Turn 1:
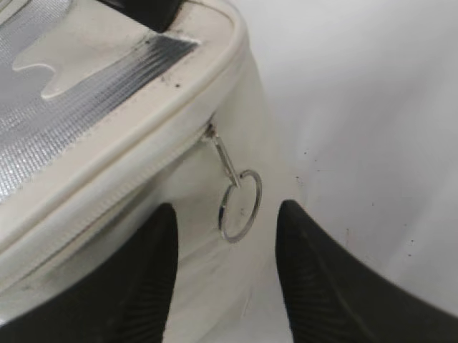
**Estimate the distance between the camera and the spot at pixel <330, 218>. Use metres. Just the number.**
0.176

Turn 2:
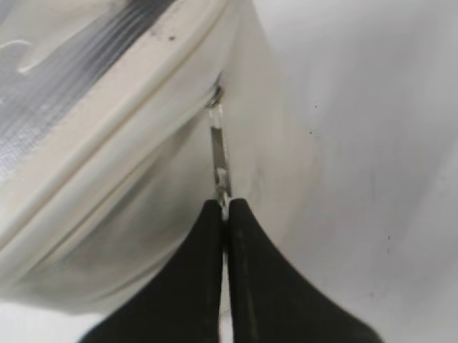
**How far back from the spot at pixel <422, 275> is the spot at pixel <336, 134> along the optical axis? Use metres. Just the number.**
0.027

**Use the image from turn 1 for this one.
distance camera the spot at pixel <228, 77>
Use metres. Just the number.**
0.108

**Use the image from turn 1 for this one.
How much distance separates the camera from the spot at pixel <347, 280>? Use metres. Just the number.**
0.074

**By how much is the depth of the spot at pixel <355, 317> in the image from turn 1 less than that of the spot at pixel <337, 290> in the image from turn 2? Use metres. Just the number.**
0.092

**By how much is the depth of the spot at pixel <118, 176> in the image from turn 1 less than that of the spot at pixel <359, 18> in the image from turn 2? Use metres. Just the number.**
0.079

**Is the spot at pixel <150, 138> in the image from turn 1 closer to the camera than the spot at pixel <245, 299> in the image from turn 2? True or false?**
false

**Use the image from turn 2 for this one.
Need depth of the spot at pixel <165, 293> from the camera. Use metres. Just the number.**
0.070

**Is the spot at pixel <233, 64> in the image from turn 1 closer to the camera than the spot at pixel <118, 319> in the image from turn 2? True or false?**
false

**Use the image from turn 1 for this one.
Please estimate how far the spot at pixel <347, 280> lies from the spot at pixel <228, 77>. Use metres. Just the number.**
0.066

